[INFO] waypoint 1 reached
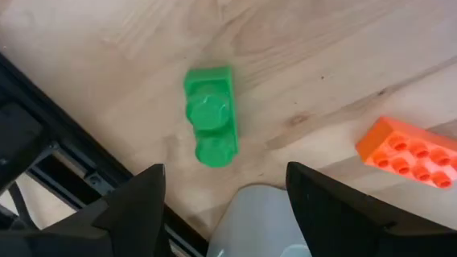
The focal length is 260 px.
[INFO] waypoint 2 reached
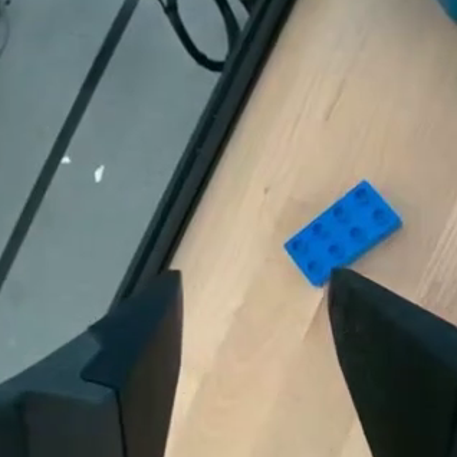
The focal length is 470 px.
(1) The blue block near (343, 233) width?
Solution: About 0.033m, judging by the image.
